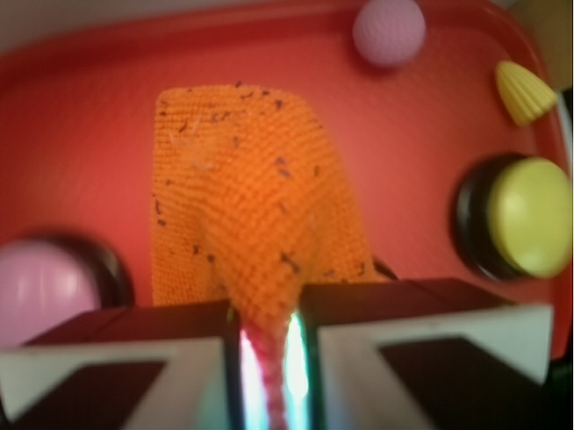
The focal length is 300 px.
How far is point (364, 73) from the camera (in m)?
0.187
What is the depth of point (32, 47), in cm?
15.9
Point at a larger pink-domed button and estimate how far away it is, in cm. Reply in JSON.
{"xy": [35, 286], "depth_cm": 14.1}
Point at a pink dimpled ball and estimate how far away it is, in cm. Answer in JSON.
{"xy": [389, 29], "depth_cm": 15.3}
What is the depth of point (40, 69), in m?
0.165
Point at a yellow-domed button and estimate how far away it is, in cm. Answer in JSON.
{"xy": [528, 215], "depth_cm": 16.2}
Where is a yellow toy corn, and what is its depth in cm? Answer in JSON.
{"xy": [523, 90], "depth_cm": 17.8}
